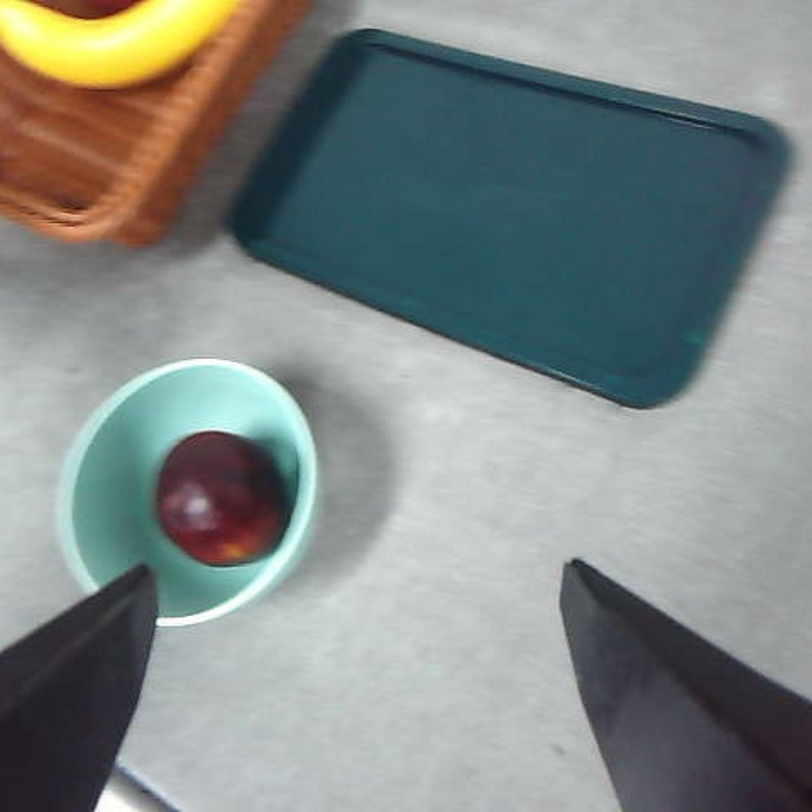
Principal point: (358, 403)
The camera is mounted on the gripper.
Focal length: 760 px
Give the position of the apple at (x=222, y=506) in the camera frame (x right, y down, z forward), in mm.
-59, 45, 330

